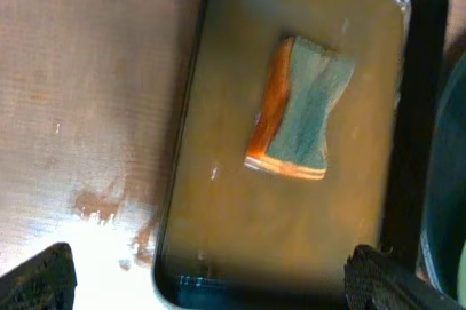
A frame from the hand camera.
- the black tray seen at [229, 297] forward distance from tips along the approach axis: 119 millimeters
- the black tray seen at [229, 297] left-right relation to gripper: right
